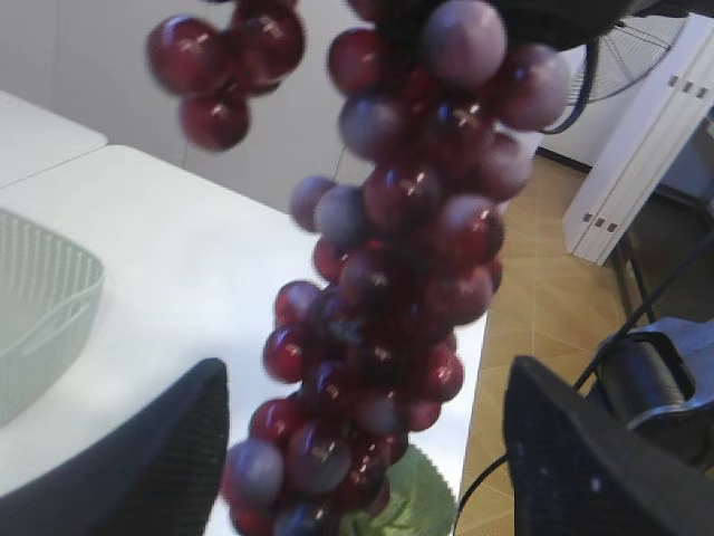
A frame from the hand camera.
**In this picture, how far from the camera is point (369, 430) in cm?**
approx. 15.2 cm

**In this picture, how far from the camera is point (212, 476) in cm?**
approx. 10.8 cm

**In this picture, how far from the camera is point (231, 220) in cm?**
approx. 72.8 cm

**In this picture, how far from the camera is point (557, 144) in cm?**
approx. 344.1 cm

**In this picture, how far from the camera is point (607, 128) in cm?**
approx. 325.7 cm

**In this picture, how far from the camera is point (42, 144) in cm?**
approx. 74.7 cm

